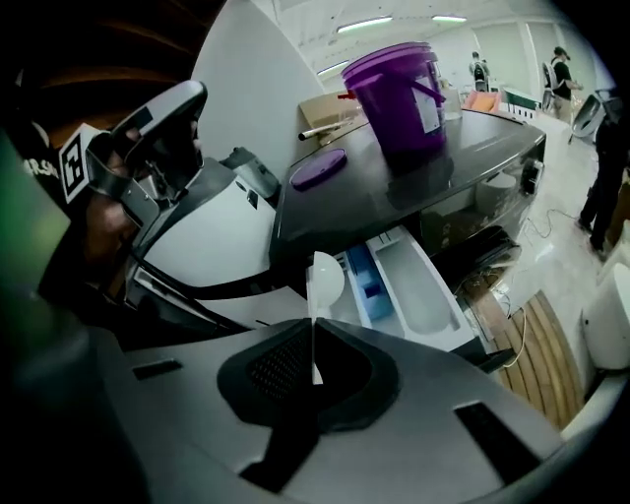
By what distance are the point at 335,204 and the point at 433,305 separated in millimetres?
186

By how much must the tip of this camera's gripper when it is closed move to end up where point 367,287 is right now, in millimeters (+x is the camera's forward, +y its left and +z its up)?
(70, -72, 2)

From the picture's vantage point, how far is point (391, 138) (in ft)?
0.69

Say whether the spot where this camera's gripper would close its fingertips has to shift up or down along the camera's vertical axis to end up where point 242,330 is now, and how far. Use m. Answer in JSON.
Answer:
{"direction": "down", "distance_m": 0.264}

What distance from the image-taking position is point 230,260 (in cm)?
38.0

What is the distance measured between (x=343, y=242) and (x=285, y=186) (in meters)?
0.30

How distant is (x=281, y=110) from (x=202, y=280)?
1425mm

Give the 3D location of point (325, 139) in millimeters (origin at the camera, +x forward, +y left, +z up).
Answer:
(666, -49, 553)

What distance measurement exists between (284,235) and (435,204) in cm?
21.0

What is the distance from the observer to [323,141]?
671 millimetres

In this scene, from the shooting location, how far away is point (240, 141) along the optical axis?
3.619 feet

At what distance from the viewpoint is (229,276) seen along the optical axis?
38.8cm

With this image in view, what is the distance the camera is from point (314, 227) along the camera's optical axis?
211 millimetres

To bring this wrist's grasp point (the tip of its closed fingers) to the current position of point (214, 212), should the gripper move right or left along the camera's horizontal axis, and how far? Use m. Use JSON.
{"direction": "left", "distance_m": 0.253}

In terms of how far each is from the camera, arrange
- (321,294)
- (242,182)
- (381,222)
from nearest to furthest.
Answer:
(321,294)
(381,222)
(242,182)

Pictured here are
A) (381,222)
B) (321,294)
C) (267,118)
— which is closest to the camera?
(321,294)

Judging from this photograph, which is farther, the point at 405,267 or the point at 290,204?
the point at 290,204

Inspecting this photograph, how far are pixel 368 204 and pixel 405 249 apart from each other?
79mm

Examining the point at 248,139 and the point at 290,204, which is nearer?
the point at 290,204

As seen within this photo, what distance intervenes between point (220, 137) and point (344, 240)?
5.198ft

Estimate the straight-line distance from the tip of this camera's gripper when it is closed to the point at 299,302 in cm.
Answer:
48.3

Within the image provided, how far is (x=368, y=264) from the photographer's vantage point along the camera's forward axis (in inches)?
7.76

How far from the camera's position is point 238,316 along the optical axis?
0.45m

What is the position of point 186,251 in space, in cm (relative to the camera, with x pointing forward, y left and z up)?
(30.7, 32.5, -1.1)

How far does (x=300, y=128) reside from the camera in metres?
1.13

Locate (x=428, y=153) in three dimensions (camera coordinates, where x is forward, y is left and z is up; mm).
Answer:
(181, -181, 151)

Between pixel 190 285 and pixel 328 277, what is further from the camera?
pixel 190 285
